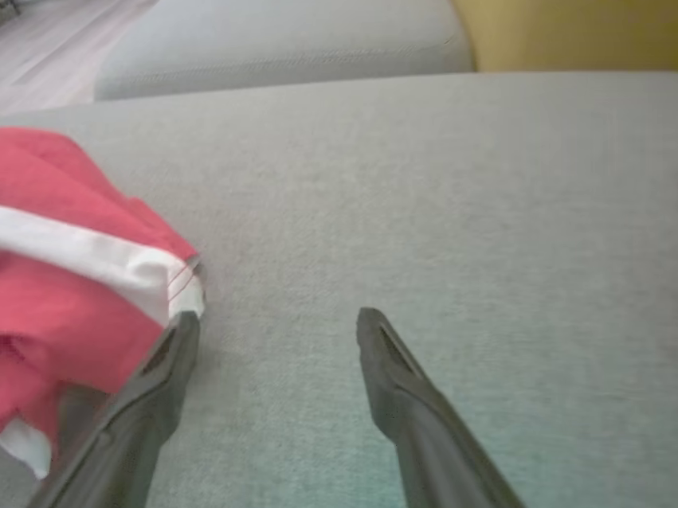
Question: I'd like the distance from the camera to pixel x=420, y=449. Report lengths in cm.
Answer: Depth: 7.0 cm.

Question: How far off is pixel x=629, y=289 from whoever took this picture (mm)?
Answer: Approximately 196 mm.

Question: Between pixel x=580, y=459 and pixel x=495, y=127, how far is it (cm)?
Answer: The distance is about 21.7 cm.

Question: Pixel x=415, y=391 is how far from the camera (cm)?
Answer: Its depth is about 7.9 cm.

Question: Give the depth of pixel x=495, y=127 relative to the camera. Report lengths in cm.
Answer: Looks like 29.5 cm.

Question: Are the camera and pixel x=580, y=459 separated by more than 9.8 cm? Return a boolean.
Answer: True

